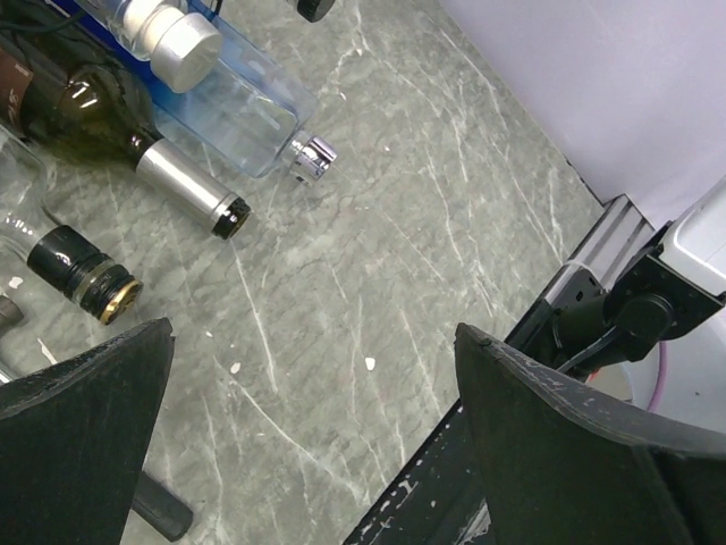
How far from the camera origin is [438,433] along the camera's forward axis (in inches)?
15.31

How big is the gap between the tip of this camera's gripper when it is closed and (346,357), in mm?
228

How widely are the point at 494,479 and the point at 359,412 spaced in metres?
0.251

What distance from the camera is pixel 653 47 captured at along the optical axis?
0.580 m

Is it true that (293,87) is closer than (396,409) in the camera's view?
Yes

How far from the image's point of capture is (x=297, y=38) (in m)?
0.482

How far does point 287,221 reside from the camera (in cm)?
39.1

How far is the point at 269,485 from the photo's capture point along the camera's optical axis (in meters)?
0.308

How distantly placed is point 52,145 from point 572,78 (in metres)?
0.610

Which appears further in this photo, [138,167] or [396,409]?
[396,409]

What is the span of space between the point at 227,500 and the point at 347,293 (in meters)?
0.174

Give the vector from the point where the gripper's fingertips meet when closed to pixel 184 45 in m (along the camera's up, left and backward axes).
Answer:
(0.112, 0.058, -0.049)

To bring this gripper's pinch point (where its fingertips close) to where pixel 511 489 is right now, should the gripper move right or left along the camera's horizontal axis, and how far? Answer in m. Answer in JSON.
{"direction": "right", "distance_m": 0.047}

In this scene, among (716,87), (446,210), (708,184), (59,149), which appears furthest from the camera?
(708,184)

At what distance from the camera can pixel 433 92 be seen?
55.9cm

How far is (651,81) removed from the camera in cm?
59.9

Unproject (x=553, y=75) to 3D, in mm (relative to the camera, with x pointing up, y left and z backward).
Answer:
(259, -249, -658)

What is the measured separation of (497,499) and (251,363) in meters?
0.243

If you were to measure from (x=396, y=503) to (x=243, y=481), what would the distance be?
0.113 m

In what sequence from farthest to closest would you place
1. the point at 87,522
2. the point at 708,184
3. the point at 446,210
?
the point at 708,184 → the point at 446,210 → the point at 87,522

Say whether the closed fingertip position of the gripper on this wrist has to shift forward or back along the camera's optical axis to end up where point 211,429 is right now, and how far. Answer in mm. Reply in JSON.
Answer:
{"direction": "forward", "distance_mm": 154}

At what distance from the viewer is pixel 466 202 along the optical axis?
0.512 m

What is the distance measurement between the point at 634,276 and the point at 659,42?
0.344 metres

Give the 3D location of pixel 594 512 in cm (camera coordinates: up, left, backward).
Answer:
(-3.5, -3.4, -7.4)

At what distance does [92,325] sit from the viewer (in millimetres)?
290

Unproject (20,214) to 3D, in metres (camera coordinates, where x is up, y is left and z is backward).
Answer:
(0.029, 0.167, -0.228)

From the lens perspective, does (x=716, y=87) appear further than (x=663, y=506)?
Yes
